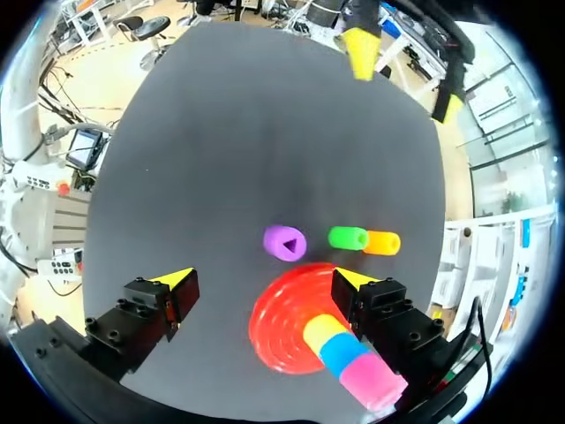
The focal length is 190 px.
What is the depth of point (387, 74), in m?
1.14
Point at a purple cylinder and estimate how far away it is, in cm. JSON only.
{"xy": [284, 243], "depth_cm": 17.7}
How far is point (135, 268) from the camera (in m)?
0.18
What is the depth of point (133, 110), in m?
0.20
